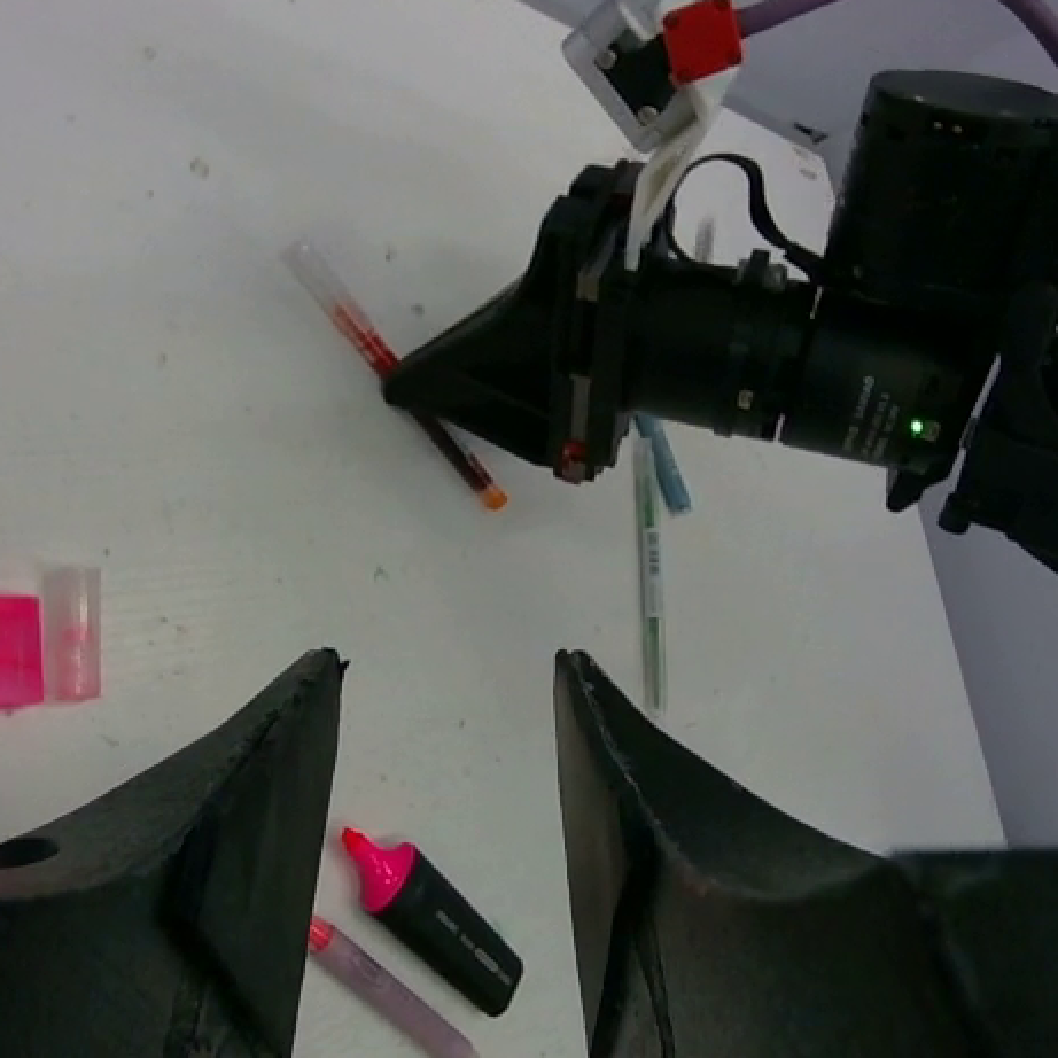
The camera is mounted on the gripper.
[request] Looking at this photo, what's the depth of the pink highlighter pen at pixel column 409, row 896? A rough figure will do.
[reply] 12 inches
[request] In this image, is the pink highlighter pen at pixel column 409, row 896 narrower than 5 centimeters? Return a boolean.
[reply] True
